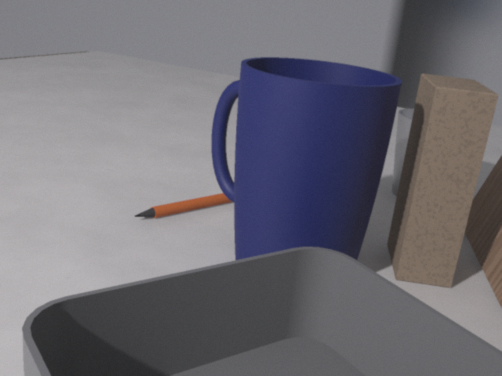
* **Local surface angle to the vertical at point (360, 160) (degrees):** 3
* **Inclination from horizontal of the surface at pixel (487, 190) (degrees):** 72
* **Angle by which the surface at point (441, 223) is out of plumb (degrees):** 0
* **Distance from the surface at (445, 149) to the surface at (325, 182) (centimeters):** 7.7
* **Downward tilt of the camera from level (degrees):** 20
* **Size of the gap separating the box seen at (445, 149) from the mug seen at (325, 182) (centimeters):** 1.8
